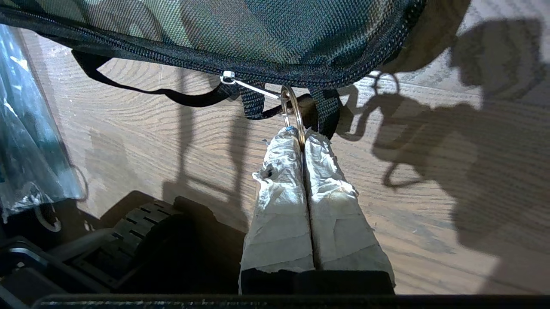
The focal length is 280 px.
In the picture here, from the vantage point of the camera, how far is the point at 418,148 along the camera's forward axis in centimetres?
26.1

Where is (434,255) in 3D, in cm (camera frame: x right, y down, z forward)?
(16.7, 10.5, 29.2)

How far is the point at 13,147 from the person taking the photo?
1.701 ft

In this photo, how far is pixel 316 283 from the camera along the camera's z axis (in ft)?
0.205

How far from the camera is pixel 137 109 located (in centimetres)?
40.8

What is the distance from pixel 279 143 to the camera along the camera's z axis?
110 mm

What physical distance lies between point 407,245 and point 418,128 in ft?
0.435

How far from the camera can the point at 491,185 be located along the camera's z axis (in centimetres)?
24.5

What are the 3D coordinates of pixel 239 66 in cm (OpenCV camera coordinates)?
(-1.8, -4.4, 13.4)

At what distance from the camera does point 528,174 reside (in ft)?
0.756

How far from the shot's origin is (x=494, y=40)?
0.209 m

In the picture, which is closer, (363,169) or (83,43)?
(83,43)

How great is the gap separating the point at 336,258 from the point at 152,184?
0.448 metres

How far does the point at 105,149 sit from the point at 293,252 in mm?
516

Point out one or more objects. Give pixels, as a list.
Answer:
- thin shiny metal ring [297, 113]

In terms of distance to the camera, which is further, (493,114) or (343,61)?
(493,114)

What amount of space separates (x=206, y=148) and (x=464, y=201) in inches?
11.84

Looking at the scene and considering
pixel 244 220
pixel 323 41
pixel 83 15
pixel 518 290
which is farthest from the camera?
pixel 244 220
